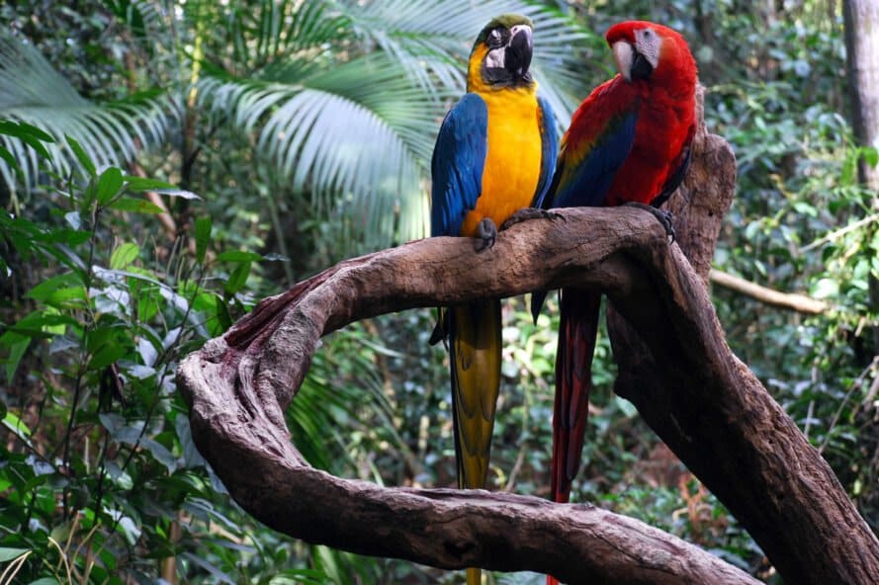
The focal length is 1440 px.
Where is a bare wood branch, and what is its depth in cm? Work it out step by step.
Location: (769, 293)
Edges: (710, 276), (826, 311)
Apparent size = √((826 - 710)² + (311 - 276)²) = 121 px
Real size ≈ 25.0 cm
Distance from the camera = focal length · real size / apparent size = 1440 · 25.0 / 121 = 297.5 cm
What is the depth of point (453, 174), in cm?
185.2
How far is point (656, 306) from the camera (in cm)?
179.1
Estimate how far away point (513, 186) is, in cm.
186.8
